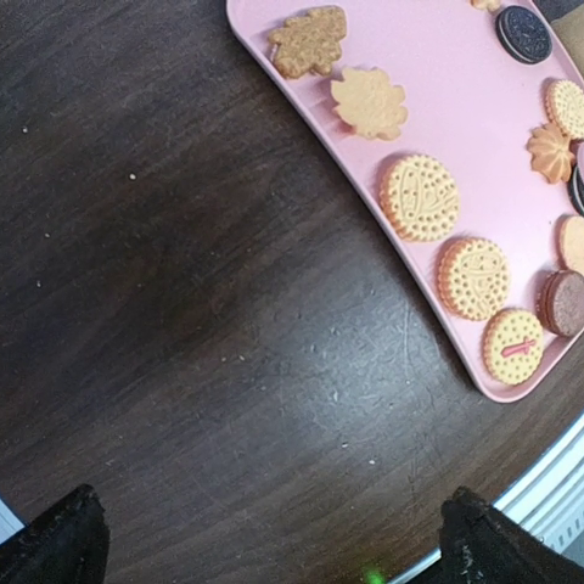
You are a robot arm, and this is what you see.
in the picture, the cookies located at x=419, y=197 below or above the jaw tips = Above
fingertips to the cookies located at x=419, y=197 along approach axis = 15 centimetres
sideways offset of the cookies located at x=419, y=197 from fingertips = Right 8 centimetres
